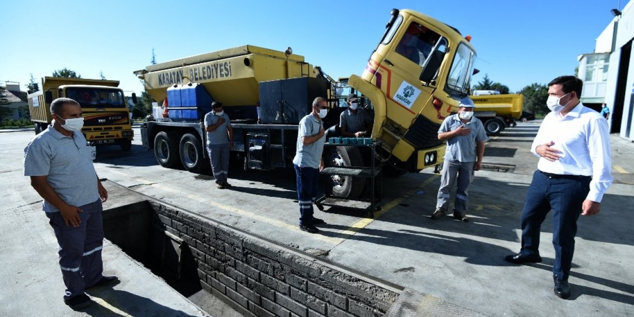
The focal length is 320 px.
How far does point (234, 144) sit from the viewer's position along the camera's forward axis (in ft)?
22.5

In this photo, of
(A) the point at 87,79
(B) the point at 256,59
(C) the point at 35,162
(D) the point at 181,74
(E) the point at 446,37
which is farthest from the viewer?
(A) the point at 87,79

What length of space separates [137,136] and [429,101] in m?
21.0

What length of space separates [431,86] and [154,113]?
7764 millimetres

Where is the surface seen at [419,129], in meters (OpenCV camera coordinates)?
(1.61, -0.46, 4.98)

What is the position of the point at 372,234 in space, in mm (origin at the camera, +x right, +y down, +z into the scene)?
(715, 977, 4105)

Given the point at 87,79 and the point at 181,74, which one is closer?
the point at 181,74

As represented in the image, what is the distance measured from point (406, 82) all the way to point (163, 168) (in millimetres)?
7021

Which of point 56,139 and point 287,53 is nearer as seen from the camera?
point 56,139

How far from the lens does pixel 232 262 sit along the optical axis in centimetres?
432

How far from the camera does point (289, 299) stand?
12.0 ft

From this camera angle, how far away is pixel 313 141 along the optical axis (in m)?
4.14

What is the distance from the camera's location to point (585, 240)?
379 cm

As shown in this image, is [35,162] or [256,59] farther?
[256,59]

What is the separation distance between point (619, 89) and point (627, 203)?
1779 cm

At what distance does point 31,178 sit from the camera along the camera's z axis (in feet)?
8.08

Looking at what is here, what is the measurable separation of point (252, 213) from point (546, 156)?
387 cm

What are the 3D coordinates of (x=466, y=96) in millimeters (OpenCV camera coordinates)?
(2683, -1117, 5699)

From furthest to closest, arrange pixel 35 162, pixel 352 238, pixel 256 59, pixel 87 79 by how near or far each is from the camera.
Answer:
pixel 87 79 > pixel 256 59 > pixel 352 238 > pixel 35 162

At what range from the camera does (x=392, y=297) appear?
2754 mm

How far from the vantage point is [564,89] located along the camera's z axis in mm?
2711

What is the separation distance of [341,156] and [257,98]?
3084 millimetres

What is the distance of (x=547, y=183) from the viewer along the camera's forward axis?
2846mm
